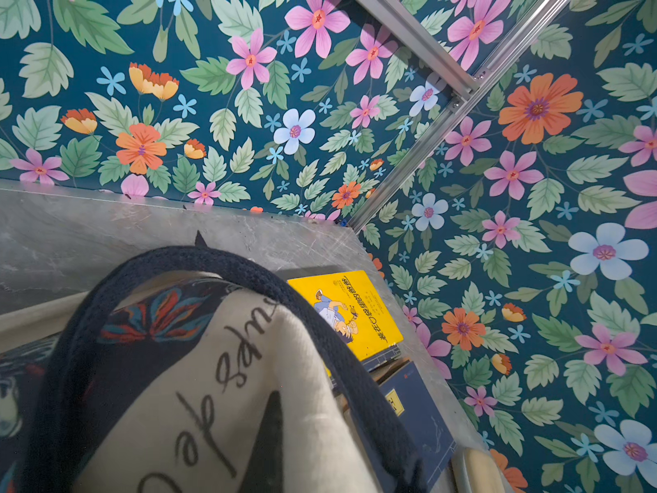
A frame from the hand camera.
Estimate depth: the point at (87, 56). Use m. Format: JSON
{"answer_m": 0.292}
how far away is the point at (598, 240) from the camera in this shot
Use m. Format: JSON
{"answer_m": 0.522}
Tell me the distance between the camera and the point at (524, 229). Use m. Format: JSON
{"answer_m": 0.587}
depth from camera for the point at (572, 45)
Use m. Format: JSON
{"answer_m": 0.542}
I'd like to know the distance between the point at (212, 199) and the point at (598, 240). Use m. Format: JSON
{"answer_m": 0.681}
